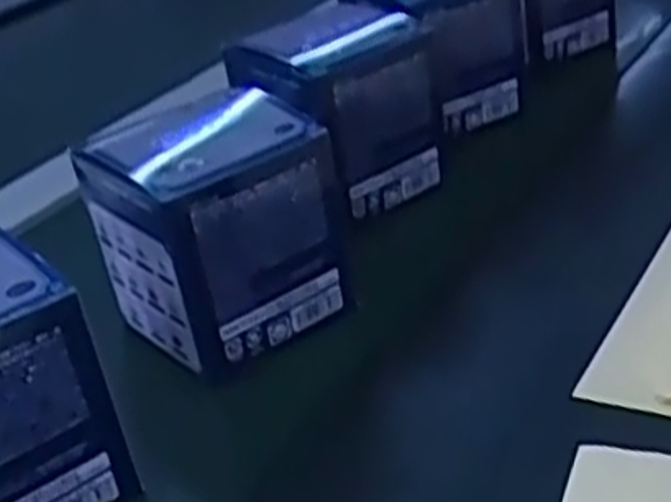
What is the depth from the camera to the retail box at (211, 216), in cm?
47.3
